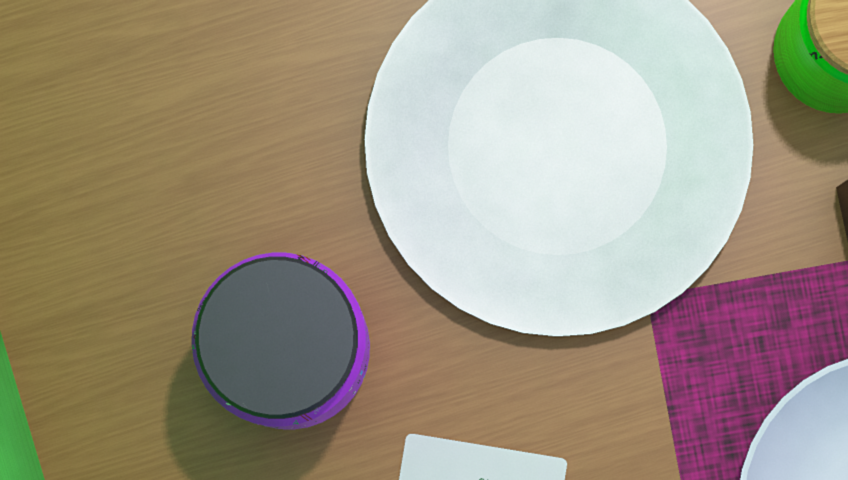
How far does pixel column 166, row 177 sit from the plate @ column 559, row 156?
0.21 m
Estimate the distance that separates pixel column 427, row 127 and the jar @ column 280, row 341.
0.18 m
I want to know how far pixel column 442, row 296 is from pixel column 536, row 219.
0.06 m
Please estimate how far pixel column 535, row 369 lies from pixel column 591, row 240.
0.07 m
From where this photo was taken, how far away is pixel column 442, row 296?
1.34 m
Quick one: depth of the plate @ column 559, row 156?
1.34 m
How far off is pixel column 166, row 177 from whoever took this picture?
1.34 m
